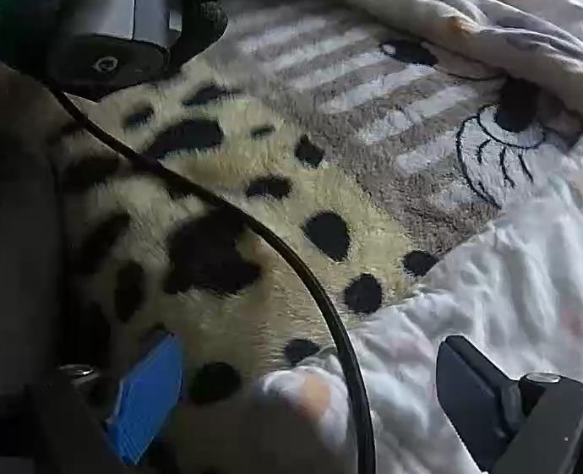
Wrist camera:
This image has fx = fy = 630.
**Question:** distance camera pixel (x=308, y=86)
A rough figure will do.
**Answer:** ~0.29 meters

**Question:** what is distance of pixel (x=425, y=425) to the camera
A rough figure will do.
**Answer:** ~0.17 meters

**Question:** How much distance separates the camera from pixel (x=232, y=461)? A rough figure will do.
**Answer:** ~0.18 meters

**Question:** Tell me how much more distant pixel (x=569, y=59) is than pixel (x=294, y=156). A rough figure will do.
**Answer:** ~0.04 meters

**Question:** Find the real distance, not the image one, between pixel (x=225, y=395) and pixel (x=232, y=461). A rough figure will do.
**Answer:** ~0.02 meters

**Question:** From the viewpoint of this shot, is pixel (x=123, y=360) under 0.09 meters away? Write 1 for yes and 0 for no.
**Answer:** 0

